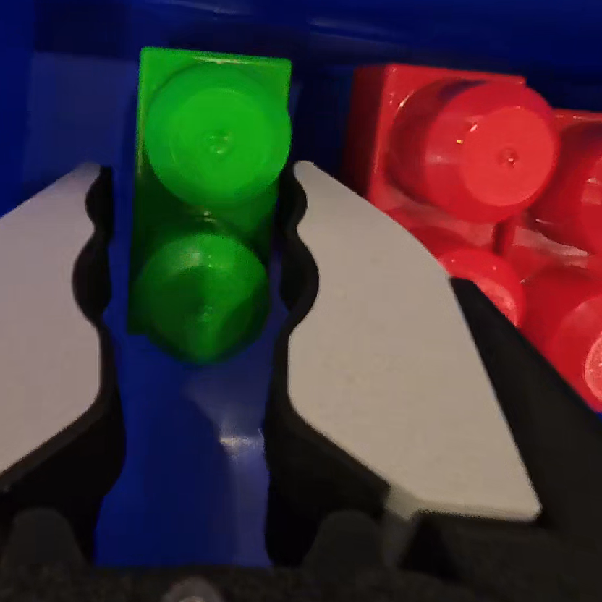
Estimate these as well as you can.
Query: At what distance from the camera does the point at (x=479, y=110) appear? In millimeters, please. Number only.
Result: 109
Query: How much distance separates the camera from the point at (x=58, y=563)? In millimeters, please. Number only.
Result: 57
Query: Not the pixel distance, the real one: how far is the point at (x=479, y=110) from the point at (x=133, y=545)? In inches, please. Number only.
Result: 7.5
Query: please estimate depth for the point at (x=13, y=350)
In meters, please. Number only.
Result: 0.075
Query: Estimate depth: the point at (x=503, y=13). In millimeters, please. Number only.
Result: 128
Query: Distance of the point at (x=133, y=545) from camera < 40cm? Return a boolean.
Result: true
